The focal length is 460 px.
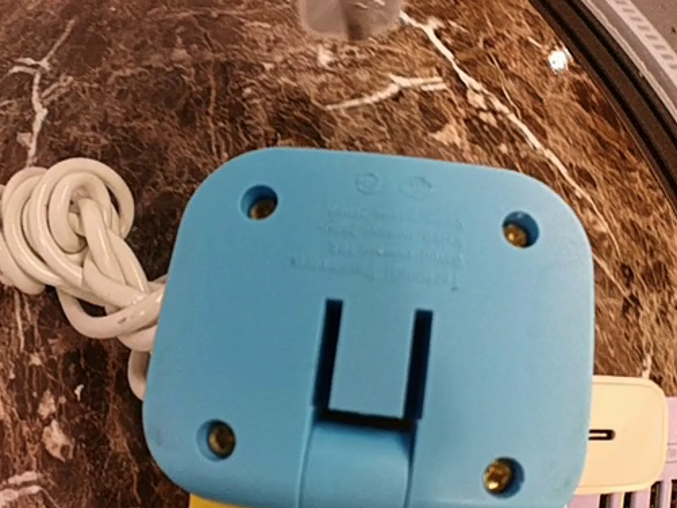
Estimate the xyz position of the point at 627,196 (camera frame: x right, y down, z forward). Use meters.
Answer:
(0.159, -0.034, 0.221)

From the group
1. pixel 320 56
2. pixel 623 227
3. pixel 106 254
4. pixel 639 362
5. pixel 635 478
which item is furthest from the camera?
pixel 320 56

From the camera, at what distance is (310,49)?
0.240 m

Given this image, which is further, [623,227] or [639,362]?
[623,227]

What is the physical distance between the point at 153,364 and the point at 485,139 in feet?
0.672

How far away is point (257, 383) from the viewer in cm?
6.1

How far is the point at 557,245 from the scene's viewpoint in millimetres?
64

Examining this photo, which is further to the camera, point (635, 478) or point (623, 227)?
point (623, 227)

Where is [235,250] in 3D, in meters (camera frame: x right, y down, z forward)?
(-0.015, -0.001, 0.067)

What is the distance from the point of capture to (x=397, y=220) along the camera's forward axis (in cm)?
6.7

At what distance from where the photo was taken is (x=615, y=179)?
225 millimetres

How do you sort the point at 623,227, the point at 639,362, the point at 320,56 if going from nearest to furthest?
the point at 639,362
the point at 623,227
the point at 320,56

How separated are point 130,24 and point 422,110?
18.4cm

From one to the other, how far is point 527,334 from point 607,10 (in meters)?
0.371

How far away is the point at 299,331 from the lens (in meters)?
0.063

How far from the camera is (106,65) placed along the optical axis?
8.94 inches

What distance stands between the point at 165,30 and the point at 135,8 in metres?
0.037

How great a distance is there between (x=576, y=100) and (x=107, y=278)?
0.265 m

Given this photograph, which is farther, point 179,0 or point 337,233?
point 179,0

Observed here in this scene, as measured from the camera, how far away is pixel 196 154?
20.5 centimetres

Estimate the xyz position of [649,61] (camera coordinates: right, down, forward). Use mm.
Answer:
(233, -149, 275)

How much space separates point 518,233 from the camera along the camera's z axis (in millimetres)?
68

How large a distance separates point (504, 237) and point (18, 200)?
0.162m
